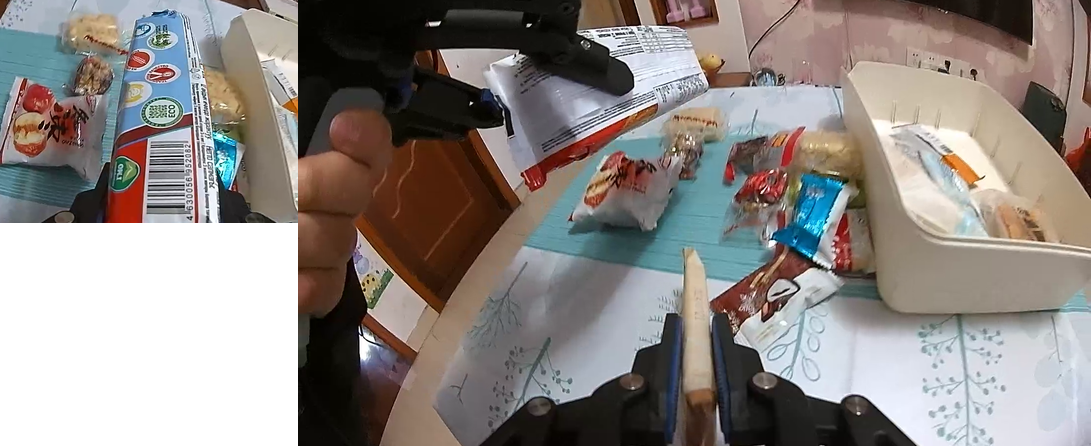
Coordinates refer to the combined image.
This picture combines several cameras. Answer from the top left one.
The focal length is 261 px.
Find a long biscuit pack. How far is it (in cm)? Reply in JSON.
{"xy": [164, 122], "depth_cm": 10.8}
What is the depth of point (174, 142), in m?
0.10
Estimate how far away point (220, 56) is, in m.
0.43
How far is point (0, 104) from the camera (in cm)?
27.9
